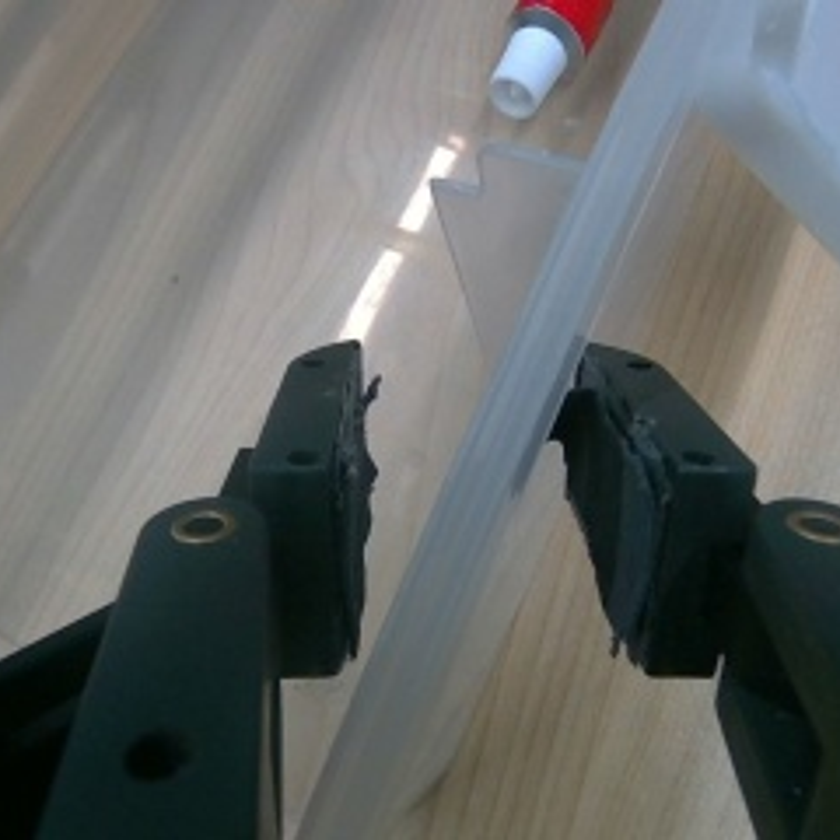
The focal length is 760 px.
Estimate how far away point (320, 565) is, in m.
0.080
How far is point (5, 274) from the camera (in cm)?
21.3
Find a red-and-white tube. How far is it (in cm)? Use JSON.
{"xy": [554, 57], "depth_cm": 17.9}
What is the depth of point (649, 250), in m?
0.177
